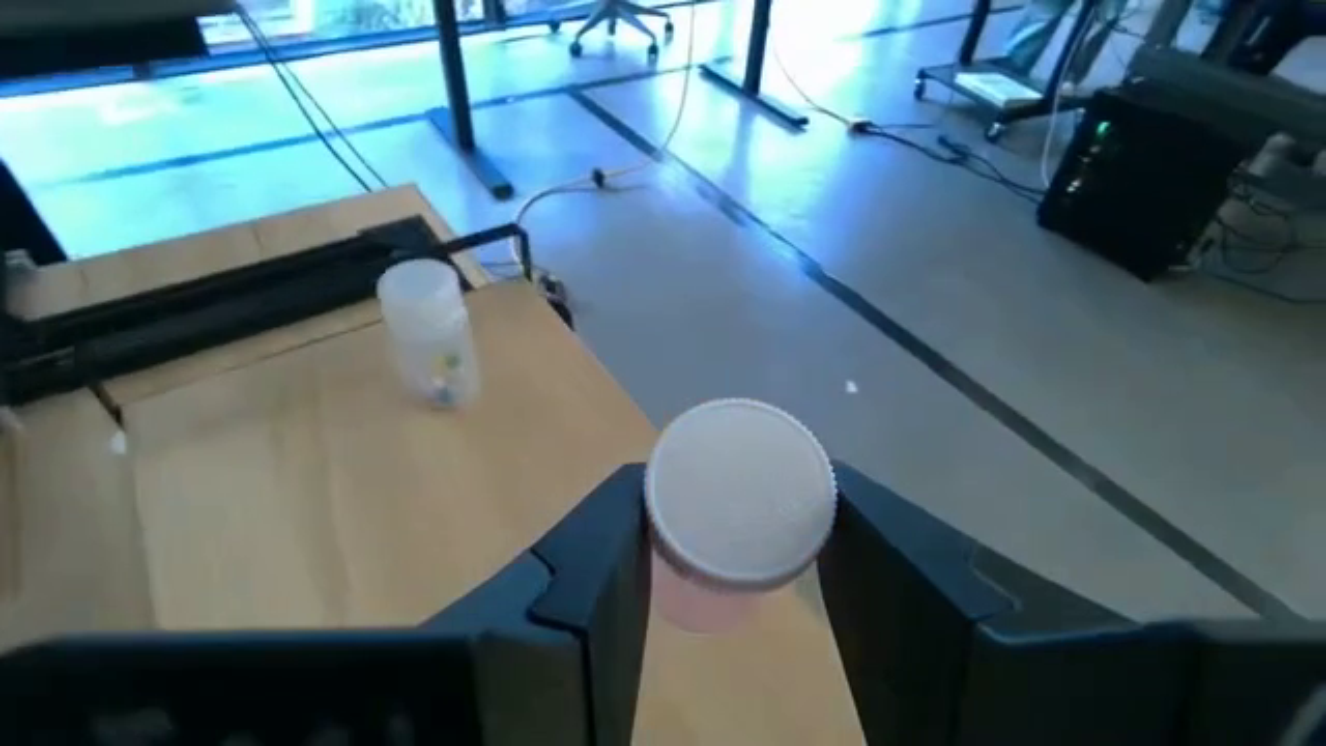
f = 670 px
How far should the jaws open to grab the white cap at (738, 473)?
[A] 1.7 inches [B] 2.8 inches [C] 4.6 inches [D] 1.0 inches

D

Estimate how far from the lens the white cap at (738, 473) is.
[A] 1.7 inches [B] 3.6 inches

B

